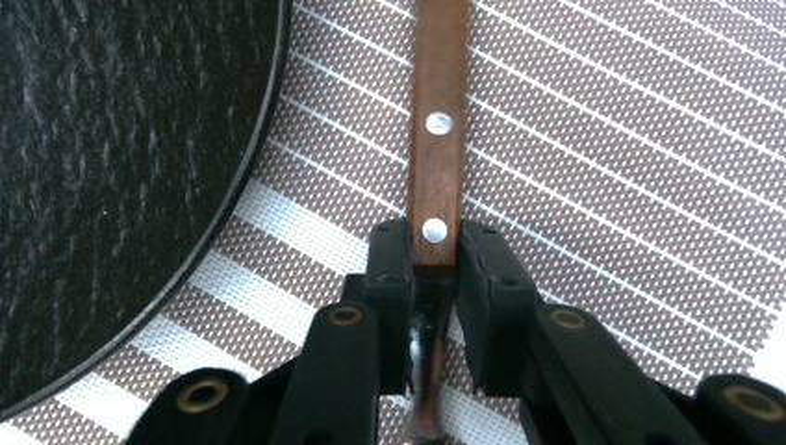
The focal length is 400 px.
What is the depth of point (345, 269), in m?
0.11
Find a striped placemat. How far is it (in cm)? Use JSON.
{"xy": [625, 151], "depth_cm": 11.4}
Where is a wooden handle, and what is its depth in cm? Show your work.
Location: (440, 82)
Edges: (412, 134), (464, 137)
Size in the image = sqrt((464 - 412)^2 + (137 - 134)^2) = 52 px
Actual size: about 1.1 cm
Distance = focal length * actual size / size in the image = 400 * 1.1 / 52 = 8.5 cm
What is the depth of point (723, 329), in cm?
11.0
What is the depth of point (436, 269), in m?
0.09
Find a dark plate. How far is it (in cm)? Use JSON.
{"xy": [139, 78], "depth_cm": 10.5}
